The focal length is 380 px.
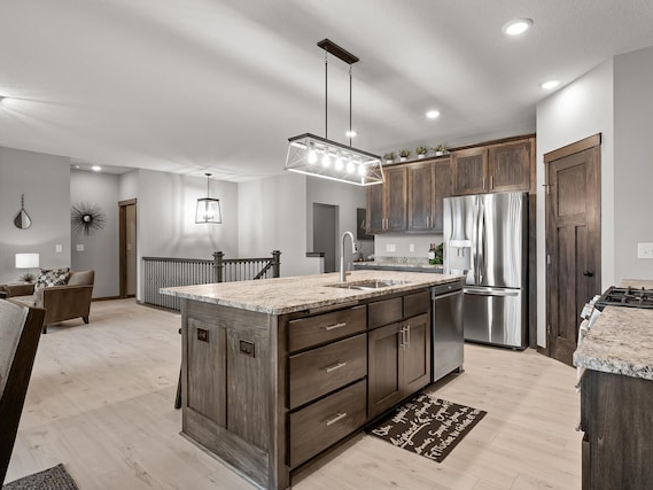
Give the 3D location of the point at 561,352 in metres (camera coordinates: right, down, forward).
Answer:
(2.30, 1.06, 3.70)

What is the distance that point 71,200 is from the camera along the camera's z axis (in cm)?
765

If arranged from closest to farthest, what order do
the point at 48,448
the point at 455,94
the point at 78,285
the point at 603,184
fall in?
the point at 48,448
the point at 603,184
the point at 455,94
the point at 78,285

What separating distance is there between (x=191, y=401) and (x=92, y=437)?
26.2 inches

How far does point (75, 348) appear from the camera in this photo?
4.47m

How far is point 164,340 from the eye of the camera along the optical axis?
4.78m

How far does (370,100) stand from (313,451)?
3292mm

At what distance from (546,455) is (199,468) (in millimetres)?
1911

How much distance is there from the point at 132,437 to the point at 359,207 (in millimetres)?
7486

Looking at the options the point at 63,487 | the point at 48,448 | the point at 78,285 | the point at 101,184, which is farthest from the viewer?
the point at 101,184

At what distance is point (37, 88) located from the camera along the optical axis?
12.3 feet

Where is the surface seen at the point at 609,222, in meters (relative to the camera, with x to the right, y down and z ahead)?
(2.33, -0.19, 3.09)

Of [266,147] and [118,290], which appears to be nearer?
[266,147]

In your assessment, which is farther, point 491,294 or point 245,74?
point 491,294

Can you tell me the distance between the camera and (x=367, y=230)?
5.97 meters

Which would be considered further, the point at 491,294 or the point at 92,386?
the point at 491,294

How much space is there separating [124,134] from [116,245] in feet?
12.3

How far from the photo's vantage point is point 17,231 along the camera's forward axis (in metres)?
6.12

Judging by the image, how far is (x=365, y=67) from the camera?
127 inches

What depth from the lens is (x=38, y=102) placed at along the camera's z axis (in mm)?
4107

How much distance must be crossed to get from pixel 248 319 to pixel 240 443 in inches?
25.9

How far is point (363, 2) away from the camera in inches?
93.7

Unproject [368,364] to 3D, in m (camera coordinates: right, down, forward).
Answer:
(0.26, 0.74, 2.36)
